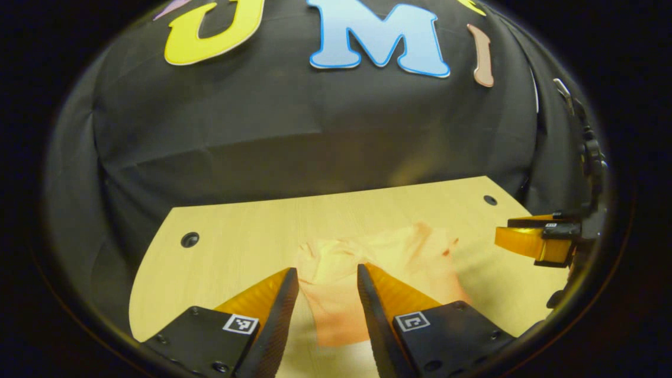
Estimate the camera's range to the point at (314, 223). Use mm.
around 446 millimetres

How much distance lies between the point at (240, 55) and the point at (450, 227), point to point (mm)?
around 707 millimetres

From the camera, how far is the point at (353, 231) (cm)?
around 42.3 centimetres

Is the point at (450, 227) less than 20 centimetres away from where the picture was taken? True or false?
false

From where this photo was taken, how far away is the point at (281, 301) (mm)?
around 87 millimetres

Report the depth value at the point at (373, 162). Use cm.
around 52.8 centimetres

